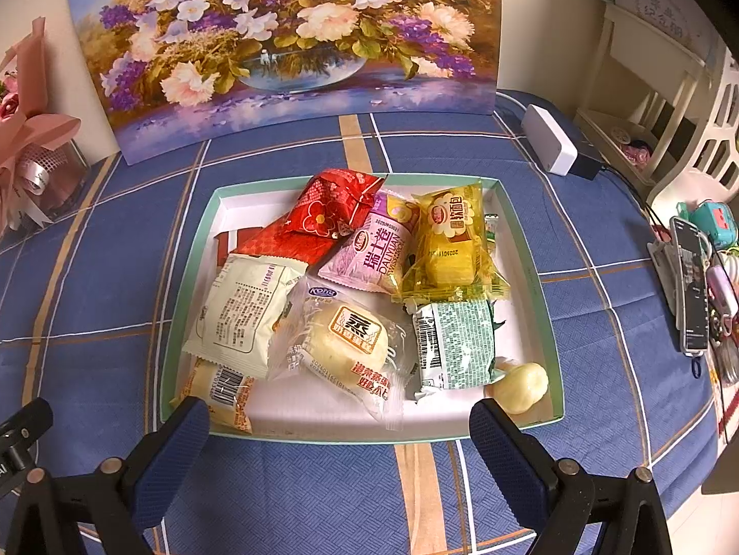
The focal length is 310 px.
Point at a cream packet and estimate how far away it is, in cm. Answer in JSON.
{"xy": [244, 315], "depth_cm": 19.5}
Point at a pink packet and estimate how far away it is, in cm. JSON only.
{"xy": [376, 254], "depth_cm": 23.1}
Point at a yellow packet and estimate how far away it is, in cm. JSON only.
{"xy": [450, 244], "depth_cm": 18.8}
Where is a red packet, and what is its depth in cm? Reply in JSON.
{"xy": [326, 218], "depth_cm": 24.9}
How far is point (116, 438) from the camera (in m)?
0.215
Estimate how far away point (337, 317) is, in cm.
19.6
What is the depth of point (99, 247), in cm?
32.4
